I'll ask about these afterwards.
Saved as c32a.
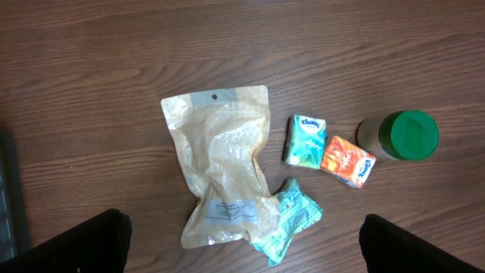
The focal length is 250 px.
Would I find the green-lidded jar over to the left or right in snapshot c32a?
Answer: Right.
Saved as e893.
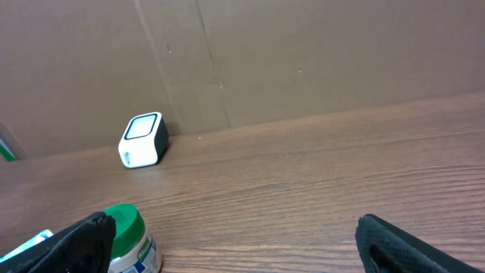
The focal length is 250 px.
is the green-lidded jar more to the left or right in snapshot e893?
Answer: Left.
